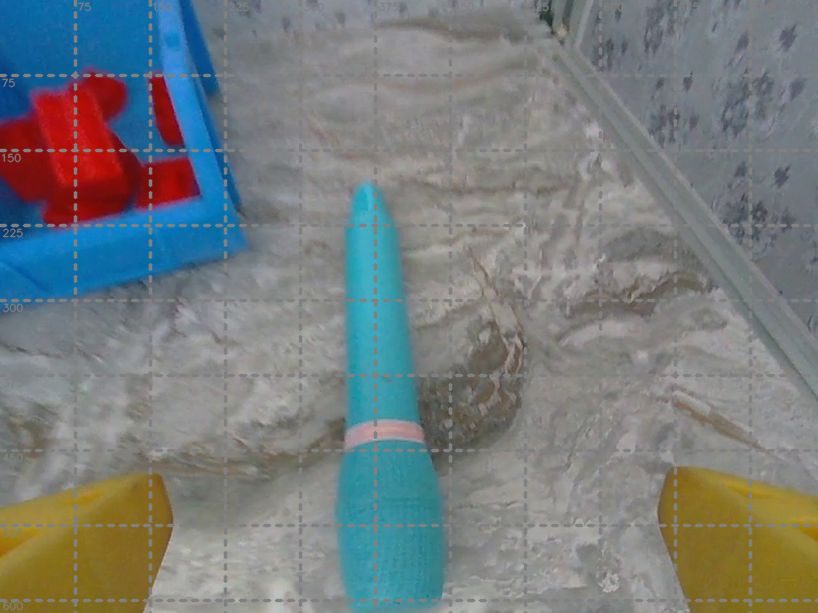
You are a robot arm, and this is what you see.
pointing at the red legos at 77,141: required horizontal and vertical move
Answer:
left: 7.3 inches; up: 1.5 inches
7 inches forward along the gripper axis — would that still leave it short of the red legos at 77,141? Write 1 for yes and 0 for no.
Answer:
1
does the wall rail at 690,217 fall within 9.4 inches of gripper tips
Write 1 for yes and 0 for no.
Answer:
0
